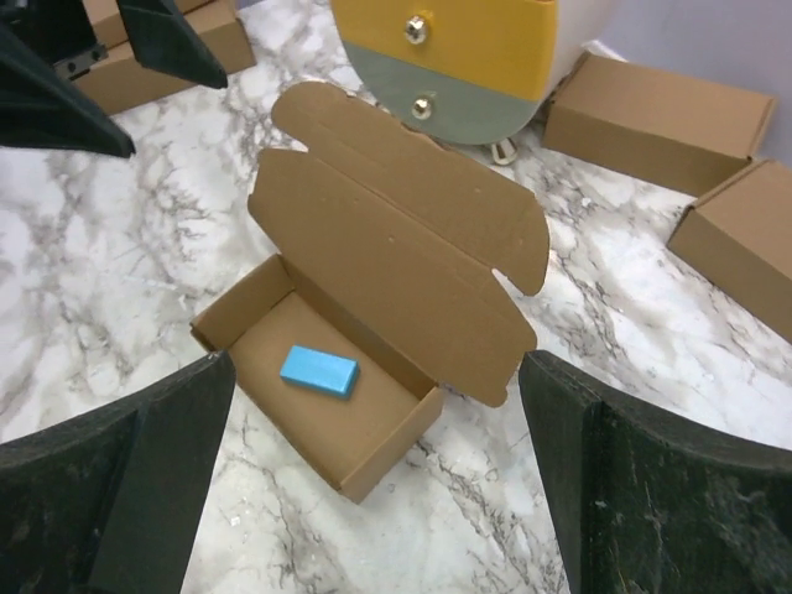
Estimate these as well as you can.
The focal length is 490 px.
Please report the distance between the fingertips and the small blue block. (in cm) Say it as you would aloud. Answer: twenty-four centimetres
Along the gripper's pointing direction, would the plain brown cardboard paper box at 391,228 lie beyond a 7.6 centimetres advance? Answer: yes
